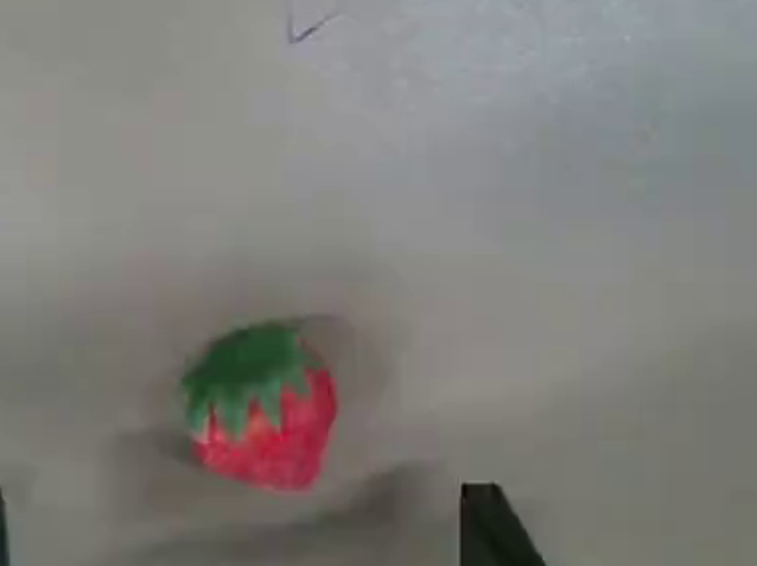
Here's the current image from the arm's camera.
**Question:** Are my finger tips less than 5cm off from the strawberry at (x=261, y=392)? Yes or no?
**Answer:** Yes

